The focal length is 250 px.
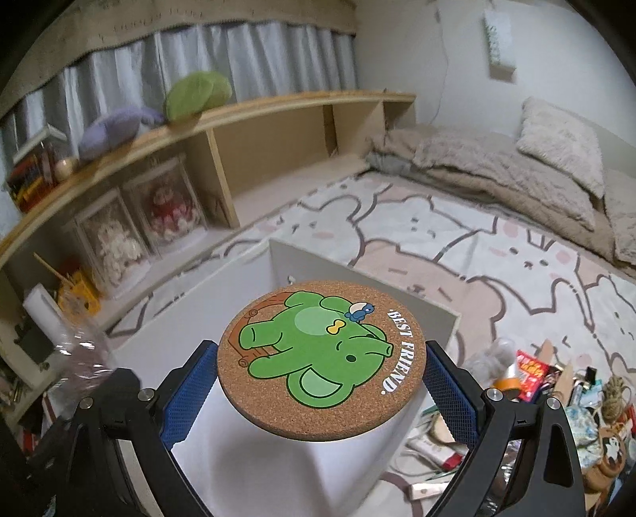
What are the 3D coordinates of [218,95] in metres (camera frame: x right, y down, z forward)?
(-0.205, -0.358, 0.365)

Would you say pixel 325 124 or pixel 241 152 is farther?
pixel 325 124

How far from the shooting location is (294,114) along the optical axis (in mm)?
801

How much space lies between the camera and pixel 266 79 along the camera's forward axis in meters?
0.695

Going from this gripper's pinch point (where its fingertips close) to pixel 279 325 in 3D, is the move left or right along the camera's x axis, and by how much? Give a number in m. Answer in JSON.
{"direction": "left", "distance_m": 0.020}

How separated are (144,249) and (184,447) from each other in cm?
45.7

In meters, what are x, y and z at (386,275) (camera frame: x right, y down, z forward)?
(0.121, 0.003, 0.441)

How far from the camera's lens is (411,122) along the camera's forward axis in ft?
3.292

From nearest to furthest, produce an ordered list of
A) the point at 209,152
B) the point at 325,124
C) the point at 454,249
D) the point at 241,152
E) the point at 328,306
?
1. the point at 328,306
2. the point at 209,152
3. the point at 454,249
4. the point at 241,152
5. the point at 325,124

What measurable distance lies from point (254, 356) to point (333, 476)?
0.669 feet

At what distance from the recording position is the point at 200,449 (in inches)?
8.39

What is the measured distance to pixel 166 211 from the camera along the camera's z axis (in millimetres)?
514

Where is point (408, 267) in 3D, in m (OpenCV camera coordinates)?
(0.172, -0.014, 0.456)

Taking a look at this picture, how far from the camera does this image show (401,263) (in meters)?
0.463

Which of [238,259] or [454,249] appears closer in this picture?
[238,259]

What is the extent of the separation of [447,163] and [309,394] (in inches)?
31.02

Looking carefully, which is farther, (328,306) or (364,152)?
(364,152)

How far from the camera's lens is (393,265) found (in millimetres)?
461

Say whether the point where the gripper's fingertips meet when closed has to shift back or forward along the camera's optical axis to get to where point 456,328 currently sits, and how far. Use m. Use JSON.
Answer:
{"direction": "forward", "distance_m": 0.065}

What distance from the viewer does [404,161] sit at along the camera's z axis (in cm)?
74.4

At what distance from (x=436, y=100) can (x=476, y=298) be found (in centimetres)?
103.5

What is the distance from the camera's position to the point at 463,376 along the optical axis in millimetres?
77

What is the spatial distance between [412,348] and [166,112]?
0.512m

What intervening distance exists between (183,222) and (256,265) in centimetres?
32.4

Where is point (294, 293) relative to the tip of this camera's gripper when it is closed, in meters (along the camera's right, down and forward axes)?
(-0.015, -0.026, 0.005)

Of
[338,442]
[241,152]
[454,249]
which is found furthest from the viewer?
[241,152]

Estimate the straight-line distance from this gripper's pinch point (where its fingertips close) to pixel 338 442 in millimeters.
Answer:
177
